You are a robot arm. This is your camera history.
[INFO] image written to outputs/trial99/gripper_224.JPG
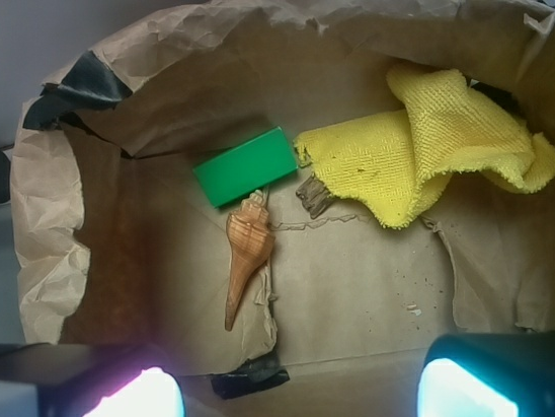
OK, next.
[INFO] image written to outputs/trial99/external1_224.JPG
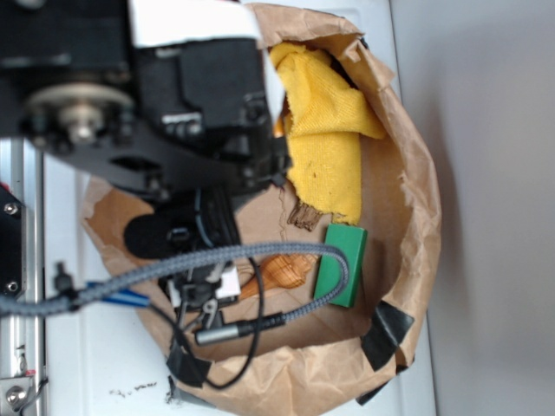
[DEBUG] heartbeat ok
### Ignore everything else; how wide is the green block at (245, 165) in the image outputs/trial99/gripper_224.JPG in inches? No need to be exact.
1 inch

